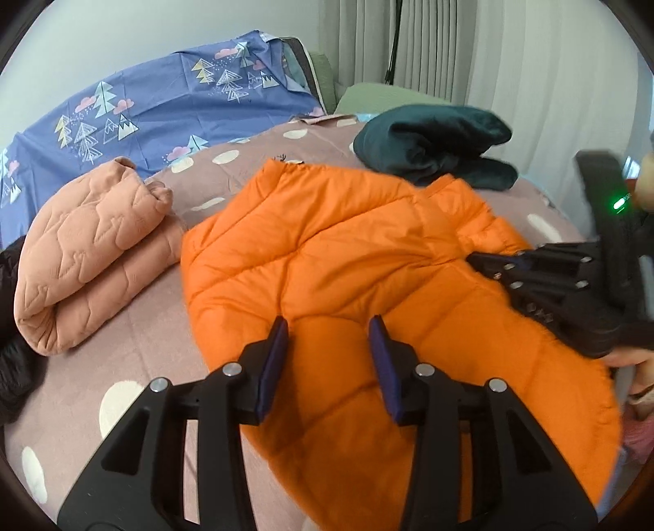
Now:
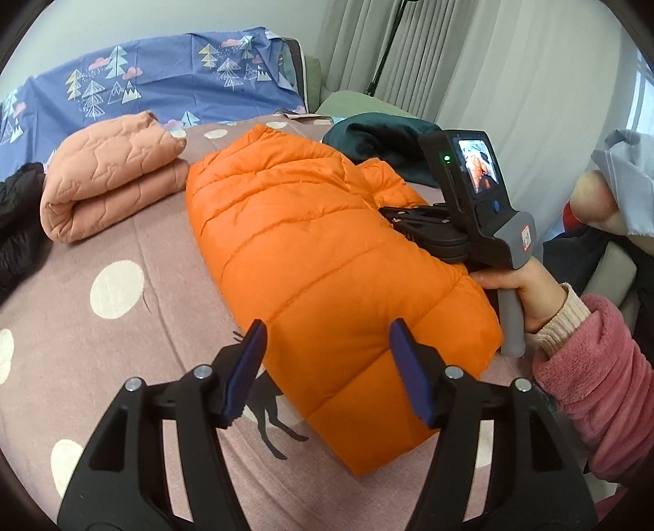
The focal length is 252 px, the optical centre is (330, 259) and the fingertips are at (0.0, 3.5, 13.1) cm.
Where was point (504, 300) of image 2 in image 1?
[624, 374]
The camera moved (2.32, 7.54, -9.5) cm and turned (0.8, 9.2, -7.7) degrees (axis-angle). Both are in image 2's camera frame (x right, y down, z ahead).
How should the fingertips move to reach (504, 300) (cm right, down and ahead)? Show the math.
Same point in image 1: (624, 374)
Lens distortion: too large to triangulate
Depth by eye ≈ 17.9 cm
Right of the camera ≈ 15.2 cm
Down from the camera ≈ 3.5 cm
From the fingertips = (right, down, depth) − fingertips = (15.2, 3.5, 17.9) − (0.0, 3.5, 13.1) = (15.2, 0.0, 4.8) cm
Between the fingers? no
